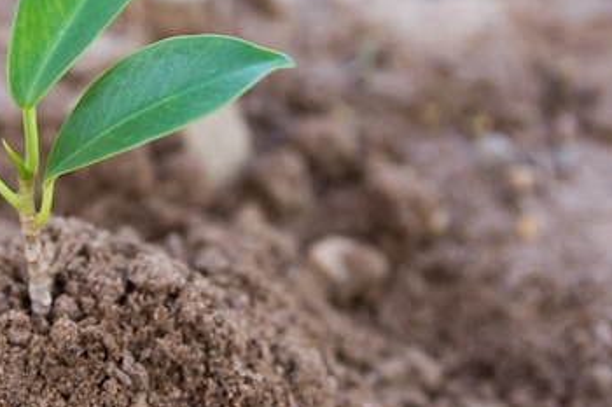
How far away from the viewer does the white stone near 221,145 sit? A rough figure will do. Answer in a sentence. Its depth is about 46 centimetres.
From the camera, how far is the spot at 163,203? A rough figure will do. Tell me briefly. About 44 centimetres from the camera.
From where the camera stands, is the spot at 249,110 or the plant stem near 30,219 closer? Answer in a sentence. That's the plant stem near 30,219.
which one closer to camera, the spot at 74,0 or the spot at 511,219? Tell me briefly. Closer: the spot at 74,0
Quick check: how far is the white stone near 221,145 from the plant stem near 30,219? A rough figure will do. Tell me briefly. Close to 14 centimetres.
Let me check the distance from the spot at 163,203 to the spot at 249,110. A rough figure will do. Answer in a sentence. I get 6 centimetres.
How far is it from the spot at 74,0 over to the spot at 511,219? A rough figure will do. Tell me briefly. 20 centimetres or so.
